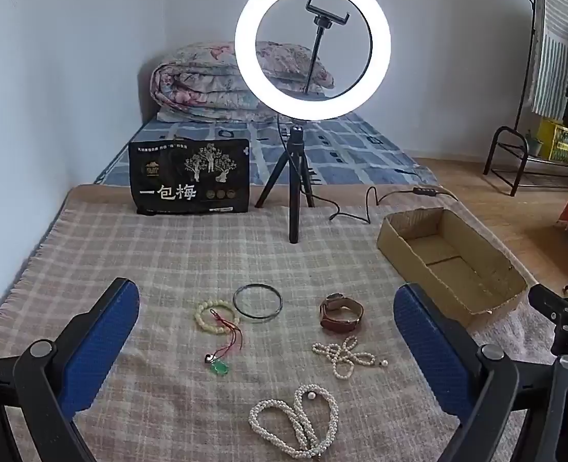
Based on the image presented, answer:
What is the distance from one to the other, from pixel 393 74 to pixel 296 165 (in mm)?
1507

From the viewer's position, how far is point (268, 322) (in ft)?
1.364

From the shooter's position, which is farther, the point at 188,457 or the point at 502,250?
the point at 502,250

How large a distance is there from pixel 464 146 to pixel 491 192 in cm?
51.2

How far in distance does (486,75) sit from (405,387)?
2.224 metres

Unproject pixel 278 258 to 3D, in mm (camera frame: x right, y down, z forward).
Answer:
(-8, 46, 529)

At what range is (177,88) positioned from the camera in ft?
3.586

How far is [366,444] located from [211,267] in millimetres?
342

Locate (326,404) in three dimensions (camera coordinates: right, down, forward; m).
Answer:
(0.050, 0.197, 0.318)

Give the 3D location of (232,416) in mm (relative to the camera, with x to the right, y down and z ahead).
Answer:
(-52, 203, 297)

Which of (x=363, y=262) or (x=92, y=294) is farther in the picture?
(x=363, y=262)

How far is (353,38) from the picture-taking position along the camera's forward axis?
1.508 metres

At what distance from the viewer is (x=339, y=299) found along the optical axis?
0.438 m

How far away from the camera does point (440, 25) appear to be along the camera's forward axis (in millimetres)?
1477

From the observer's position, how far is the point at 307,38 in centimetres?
148.3

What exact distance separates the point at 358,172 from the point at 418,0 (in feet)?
4.551

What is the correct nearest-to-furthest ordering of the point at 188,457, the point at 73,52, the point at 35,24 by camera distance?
the point at 188,457, the point at 35,24, the point at 73,52

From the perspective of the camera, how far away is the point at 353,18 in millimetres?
1439

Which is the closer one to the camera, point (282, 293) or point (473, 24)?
point (282, 293)

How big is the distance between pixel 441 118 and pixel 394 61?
0.538m

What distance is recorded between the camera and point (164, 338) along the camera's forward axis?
1.197 feet

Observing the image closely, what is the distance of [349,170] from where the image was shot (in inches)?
35.49

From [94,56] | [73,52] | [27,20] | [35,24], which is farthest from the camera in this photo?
[94,56]
